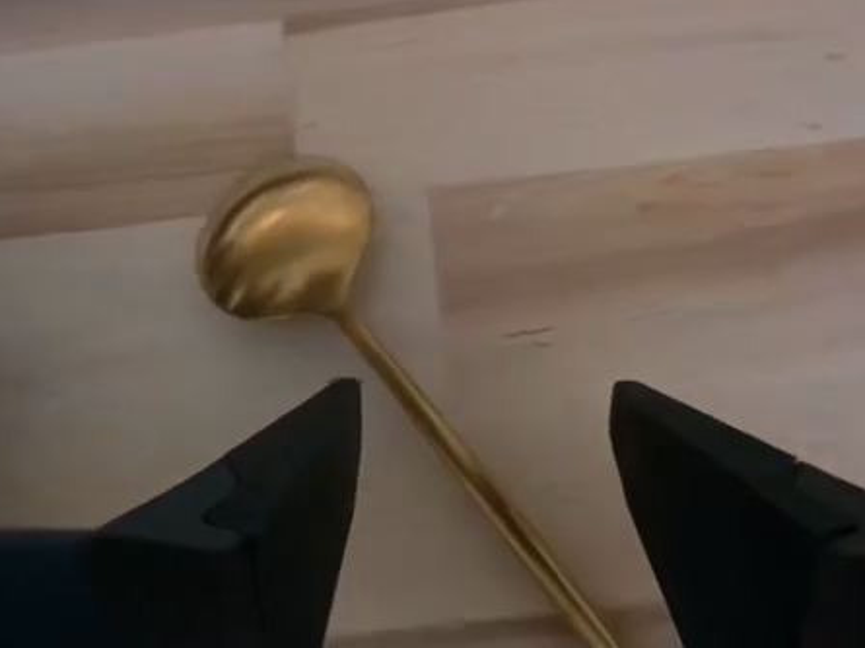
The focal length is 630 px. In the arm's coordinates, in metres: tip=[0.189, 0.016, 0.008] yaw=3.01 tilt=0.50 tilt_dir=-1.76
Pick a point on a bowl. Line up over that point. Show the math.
Bowl: at (288, 240)
Going straight down, the gripper lands at: (485, 410)
Error right in the image ≈ -0.038 m
Error up in the image ≈ 0.032 m
Image right, in the arm's axes = (cos(yaw), sin(yaw)) = (cos(3.01), sin(3.01)) = (-0.991, 0.131)
Image up, in the arm's axes = (-sin(yaw), cos(yaw)) = (-0.131, -0.991)
Move = error right * image right + error up * image up = -0.038 * (-0.991, 0.131) + 0.032 * (-0.131, -0.991) = (0.033, -0.037) m
Goal = tip + move = (0.189, 0.016) + (0.033, -0.037) = (0.222, -0.021) m
Length of the move = sqrt(0.033^2 + (-0.037)^2) = 0.050 m
Lined up to begin with (within 0.02 m)? 0.050 >= 0.02, so no
